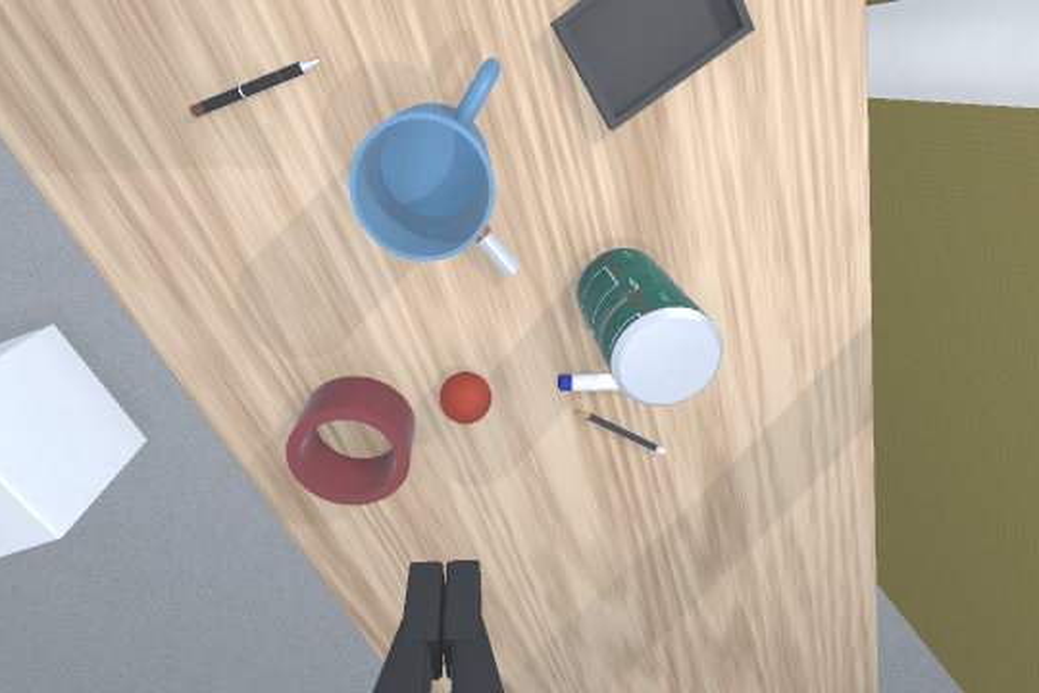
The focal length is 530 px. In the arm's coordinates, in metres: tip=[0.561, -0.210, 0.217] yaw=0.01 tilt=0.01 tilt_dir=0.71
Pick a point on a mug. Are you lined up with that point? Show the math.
Mug: at (428, 176)
Going straight down, the gripper lands at: (462, 222)
Error right in the picture ~ -0.023 m
Error up in the picture ~ 0.035 m
Picture right, in the arm's axes = (cos(yaw), sin(yaw)) = (cos(0.01), sin(0.01)) = (1.000, 0.010)
Picture up, in the arm's axes = (-sin(yaw), cos(yaw)) = (-0.010, 1.000)
Move = error right * picture right + error up * picture up = -0.023 * (1.000, 0.010) + 0.035 * (-0.010, 1.000) = (-0.023, 0.035) m
Goal = tip + move = (0.561, -0.210) + (-0.023, 0.035) = (0.538, -0.175) m
Distance to move = sqrt((-0.023)**2 + 0.035**2) = 0.042 m
Lined up (within 0.02 m)? 0.042 >= 0.02, so no
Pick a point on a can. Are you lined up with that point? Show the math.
Can: at (647, 328)
Going straight down, the gripper lands at: (462, 222)
Error right in the picture ~ 0.104 m
Error up in the picture ~ -0.032 m
Picture right, in the arm's axes = (cos(yaw), sin(yaw)) = (cos(0.01), sin(0.01)) = (1.000, 0.010)
Picture up, in the arm's axes = (-sin(yaw), cos(yaw)) = (-0.010, 1.000)
Move = error right * picture right + error up * picture up = 0.104 * (1.000, 0.010) + (-0.032) * (-0.010, 1.000) = (0.104, -0.031) m
Goal = tip + move = (0.561, -0.210) + (0.104, -0.031) = (0.665, -0.241) m
Distance to move = sqrt(0.104**2 + (-0.031)**2) = 0.109 m
Lined up (within 0.02 m)? 0.109 >= 0.02, so no
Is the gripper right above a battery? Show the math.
Battery: at (497, 253)
Going straight down, the gripper lands at: (462, 222)
Error right in the picture ~ 0.025 m
Error up in the picture ~ -0.019 m
Picture right, in the arm's axes = (cos(yaw), sin(yaw)) = (cos(0.01), sin(0.01)) = (1.000, 0.010)
Picture up, in the arm's axes = (-sin(yaw), cos(yaw)) = (-0.010, 1.000)
Move = error right * picture right + error up * picture up = 0.025 * (1.000, 0.010) + (-0.019) * (-0.010, 1.000) = (0.025, -0.019) m
Goal = tip + move = (0.561, -0.210) + (0.025, -0.019) = (0.586, -0.229) m
Distance to move = sqrt(0.025**2 + (-0.019)**2) = 0.031 m
Lined up (within 0.02 m)? 0.031 >= 0.02, so no
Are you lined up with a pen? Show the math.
Pen: at (251, 87)
Going straight down, the gripper lands at: (462, 222)
Error right in the picture ~ -0.130 m
Error up in the picture ~ 0.093 m
Picture right, in the arm's axes = (cos(yaw), sin(yaw)) = (cos(0.01), sin(0.01)) = (1.000, 0.010)
Picture up, in the arm's axes = (-sin(yaw), cos(yaw)) = (-0.010, 1.000)
Move = error right * picture right + error up * picture up = -0.130 * (1.000, 0.010) + 0.093 * (-0.010, 1.000) = (-0.131, 0.092) m
Goal = tip + move = (0.561, -0.210) + (-0.131, 0.092) = (0.430, -0.118) m
Distance to move = sqrt((-0.131)**2 + 0.092**2) = 0.160 m
Lined up (within 0.02 m)? 0.160 >= 0.02, so no
